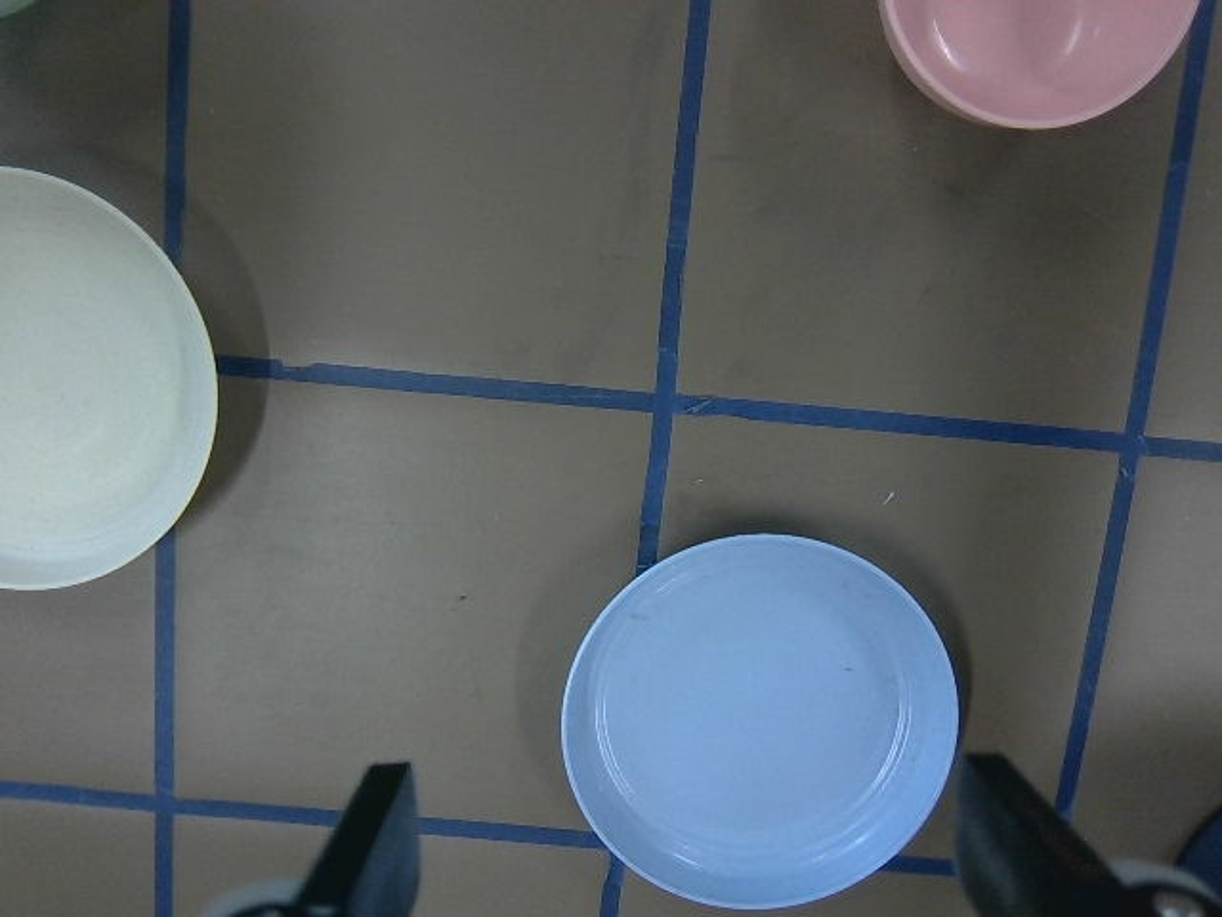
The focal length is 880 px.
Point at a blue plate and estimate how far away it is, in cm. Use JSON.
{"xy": [760, 715], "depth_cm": 46.8}
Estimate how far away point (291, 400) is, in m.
0.444
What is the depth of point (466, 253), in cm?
43.4
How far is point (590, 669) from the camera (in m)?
0.457
